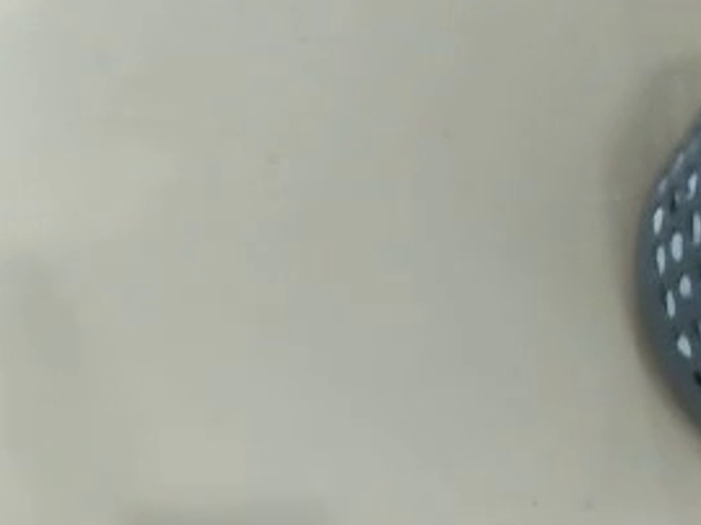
Query: Depth estimate for pixel (146, 118), please. (Unit: centimeters)
Result: 45.0 centimeters
Query: Guess how far pixel (144, 206) is from the lens. (Unit: centimeters)
Result: 43.6 centimeters
Query: At what distance from the camera does pixel (427, 414) appear (centimeters)?
Result: 42.5 centimeters
Query: How much distance separates the camera from pixel (237, 328) (centimeters)?
Result: 42.5 centimeters
Query: For this image, determine the depth of pixel (372, 287). (Unit: centimeters)
Result: 44.0 centimeters
Query: In this image, is pixel (551, 3) over 30 centimeters away from the camera? Yes or no?
Result: Yes
